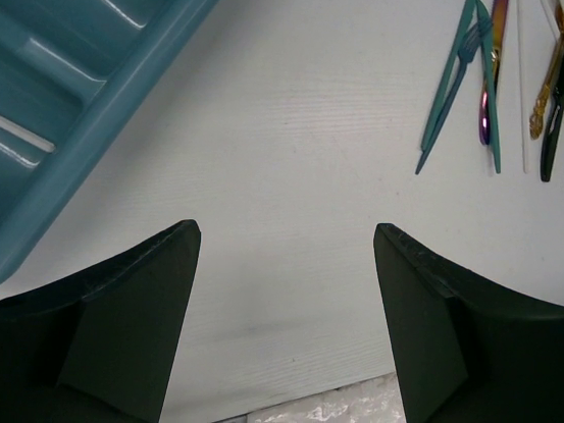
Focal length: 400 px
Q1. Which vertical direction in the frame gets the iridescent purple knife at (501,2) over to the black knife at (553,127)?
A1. down

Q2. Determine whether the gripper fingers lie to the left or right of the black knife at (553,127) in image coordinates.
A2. left

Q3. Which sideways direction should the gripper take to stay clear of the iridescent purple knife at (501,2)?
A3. left

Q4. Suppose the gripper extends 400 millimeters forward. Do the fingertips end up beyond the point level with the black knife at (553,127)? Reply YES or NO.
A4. YES

